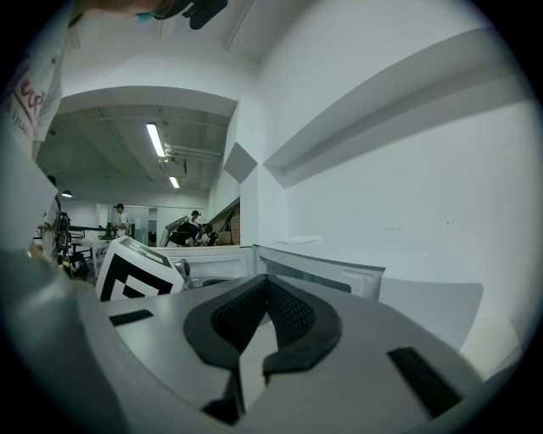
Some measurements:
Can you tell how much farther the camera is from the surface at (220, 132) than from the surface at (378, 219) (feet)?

7

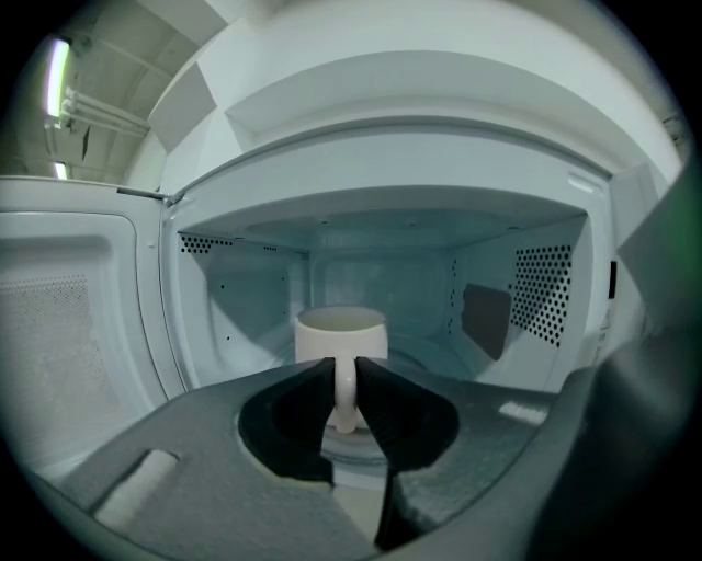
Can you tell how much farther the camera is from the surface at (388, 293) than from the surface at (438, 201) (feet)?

1

